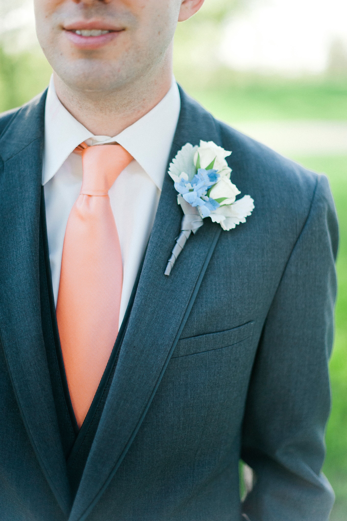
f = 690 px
the boutonniere at pixel (205, 192) width, estimated	6.3 cm.
the gray ribbon wrap at pixel (186, 231) measured length	5.9 cm.
the boutonniere at pixel (205, 192) major axis length	11.3 cm.
estimated width of the shirt collar at pixel (132, 138)	13.3 cm.
the tie knot at pixel (102, 167) grasp width	4.2 cm.
gripper opening for the gray ribbon wrap at pixel (186, 231)	1.2 cm.
